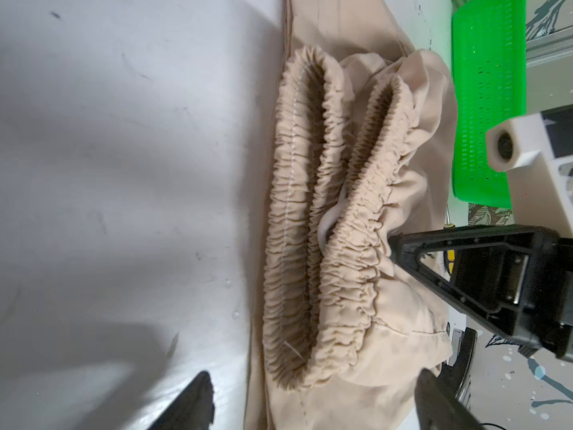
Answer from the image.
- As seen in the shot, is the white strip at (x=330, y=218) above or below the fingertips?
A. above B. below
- A. above
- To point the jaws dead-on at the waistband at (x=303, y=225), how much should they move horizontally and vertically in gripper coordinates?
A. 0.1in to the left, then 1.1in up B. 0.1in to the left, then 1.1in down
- A. 0.1in to the left, then 1.1in up
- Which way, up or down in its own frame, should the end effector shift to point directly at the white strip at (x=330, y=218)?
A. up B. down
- A. up
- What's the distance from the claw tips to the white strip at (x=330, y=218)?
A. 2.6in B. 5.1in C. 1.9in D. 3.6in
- A. 2.6in
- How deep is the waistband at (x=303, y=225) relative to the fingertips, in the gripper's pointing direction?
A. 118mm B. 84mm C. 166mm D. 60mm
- D. 60mm
